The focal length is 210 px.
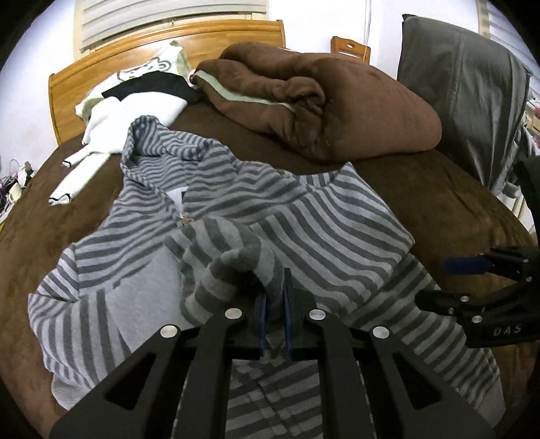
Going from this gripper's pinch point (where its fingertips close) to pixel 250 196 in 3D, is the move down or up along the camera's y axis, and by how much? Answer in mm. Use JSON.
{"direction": "up", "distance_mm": 66}

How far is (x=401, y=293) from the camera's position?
0.165 metres

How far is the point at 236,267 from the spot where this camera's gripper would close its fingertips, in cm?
4.0

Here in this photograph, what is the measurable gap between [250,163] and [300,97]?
0.167 meters

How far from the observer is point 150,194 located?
0.910 ft

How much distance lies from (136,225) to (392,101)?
0.484 meters

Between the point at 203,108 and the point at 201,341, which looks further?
the point at 203,108

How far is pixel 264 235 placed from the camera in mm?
211

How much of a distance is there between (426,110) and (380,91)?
0.206 metres

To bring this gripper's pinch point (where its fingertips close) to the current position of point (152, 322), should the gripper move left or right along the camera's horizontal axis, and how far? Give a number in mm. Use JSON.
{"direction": "left", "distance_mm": 84}

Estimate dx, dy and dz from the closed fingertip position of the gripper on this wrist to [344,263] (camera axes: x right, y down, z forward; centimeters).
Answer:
(7.2, 0.5, 5.8)

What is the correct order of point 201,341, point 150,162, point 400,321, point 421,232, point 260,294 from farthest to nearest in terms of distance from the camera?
point 150,162, point 421,232, point 400,321, point 260,294, point 201,341

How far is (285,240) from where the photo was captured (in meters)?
0.208

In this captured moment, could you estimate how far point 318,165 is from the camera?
35.3 cm

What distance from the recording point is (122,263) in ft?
0.630

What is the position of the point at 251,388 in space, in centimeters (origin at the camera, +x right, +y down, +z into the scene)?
(-1.4, 12.3, 11.6)

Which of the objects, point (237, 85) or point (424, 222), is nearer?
point (424, 222)

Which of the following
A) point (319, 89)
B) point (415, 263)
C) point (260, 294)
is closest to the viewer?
point (260, 294)

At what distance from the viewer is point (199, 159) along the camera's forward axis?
1.140ft

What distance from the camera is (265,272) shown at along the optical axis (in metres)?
0.097

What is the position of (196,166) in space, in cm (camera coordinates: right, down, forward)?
(-12.4, -9.3, 32.6)

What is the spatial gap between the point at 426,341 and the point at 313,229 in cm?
17.0

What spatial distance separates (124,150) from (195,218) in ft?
0.943

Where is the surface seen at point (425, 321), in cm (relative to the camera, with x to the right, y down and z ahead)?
(14.9, 9.5, 13.9)

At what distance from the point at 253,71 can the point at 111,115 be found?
46.1cm

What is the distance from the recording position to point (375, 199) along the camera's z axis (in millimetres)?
236
